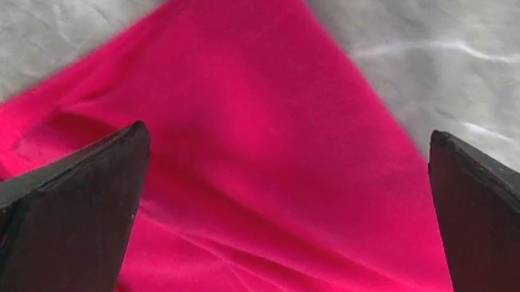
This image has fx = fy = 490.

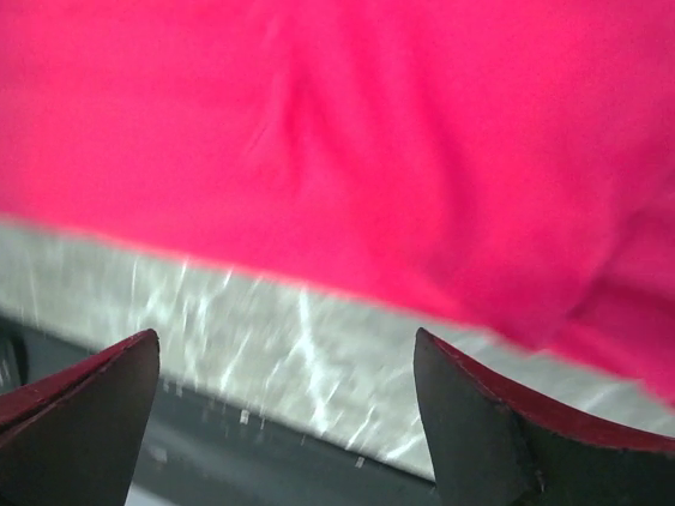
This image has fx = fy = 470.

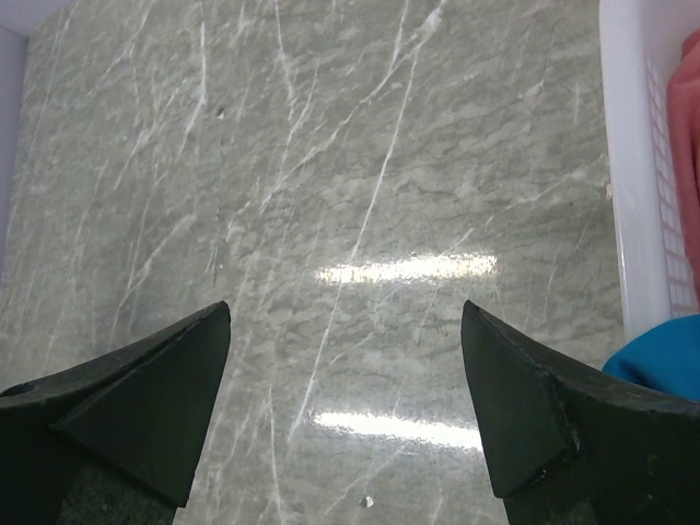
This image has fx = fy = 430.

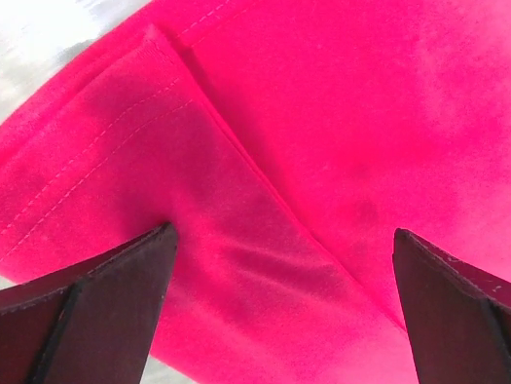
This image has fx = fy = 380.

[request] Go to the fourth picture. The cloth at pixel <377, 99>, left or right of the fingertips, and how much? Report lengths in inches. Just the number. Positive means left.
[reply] -1.4
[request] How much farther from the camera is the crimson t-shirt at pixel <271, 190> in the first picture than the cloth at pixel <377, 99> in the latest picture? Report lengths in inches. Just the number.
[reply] 1.3
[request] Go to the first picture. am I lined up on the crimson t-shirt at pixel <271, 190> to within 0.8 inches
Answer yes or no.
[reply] No
